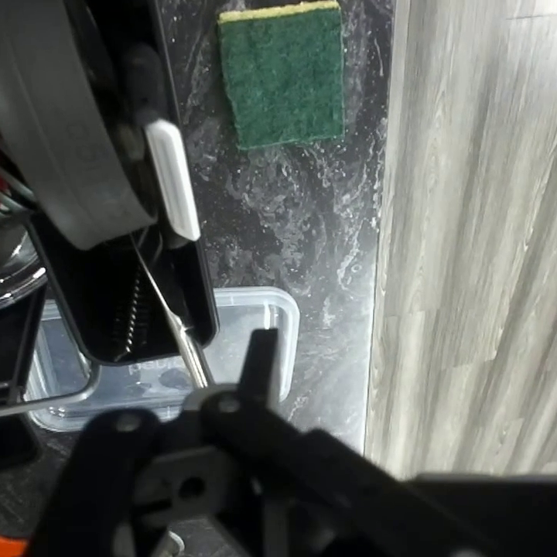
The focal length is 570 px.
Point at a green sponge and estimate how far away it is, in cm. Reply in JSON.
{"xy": [279, 41], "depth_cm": 32.8}
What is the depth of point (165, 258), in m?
0.25
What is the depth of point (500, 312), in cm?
200.8
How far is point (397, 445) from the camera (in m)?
2.44
